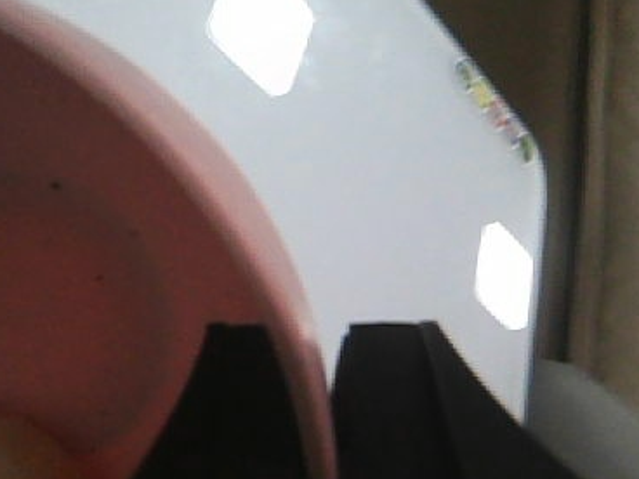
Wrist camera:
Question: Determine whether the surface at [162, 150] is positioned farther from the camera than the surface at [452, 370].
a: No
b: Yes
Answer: b

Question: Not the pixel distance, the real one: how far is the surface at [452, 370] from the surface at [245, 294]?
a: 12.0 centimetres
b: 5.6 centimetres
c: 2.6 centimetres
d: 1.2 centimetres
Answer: b

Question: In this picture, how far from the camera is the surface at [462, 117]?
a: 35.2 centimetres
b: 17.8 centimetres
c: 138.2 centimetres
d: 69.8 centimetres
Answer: d

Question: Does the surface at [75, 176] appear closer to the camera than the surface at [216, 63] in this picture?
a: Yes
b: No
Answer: a

